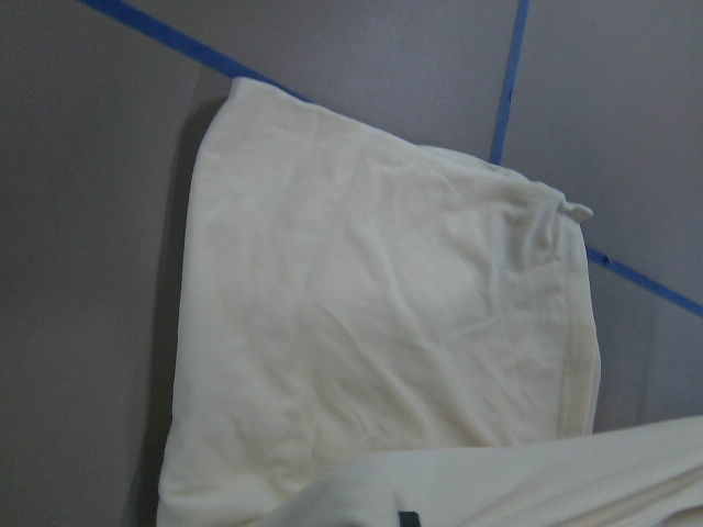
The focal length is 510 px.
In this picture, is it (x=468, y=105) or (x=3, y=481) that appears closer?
(x=3, y=481)

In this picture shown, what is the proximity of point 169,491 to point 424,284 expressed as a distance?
17.5 centimetres

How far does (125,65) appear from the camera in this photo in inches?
9.78

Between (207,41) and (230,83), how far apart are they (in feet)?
0.079

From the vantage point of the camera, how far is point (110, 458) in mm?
232

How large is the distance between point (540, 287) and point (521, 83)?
0.488 feet

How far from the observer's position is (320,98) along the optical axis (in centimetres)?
29.7

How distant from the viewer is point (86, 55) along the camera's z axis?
0.240 meters

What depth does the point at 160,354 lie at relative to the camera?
246 millimetres

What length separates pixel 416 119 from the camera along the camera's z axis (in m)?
0.328

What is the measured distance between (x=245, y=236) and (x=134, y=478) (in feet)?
0.410

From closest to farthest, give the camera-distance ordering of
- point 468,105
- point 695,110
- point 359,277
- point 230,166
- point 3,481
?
1. point 3,481
2. point 230,166
3. point 359,277
4. point 468,105
5. point 695,110

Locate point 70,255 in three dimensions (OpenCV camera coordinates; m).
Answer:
(-0.127, -0.005, 0.231)

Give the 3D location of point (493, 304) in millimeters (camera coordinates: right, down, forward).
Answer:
(93, 25, 336)

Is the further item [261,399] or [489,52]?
[489,52]

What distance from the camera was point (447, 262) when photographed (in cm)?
31.9

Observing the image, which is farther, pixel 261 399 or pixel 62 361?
pixel 261 399

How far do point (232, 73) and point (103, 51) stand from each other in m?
0.062

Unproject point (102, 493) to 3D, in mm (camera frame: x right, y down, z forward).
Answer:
(-112, 102, 229)

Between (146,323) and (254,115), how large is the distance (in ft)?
0.391

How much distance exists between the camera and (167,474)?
233 millimetres

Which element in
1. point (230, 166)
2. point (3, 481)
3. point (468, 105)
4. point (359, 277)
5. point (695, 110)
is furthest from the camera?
point (695, 110)

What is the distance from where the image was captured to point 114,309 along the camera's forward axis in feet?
0.780
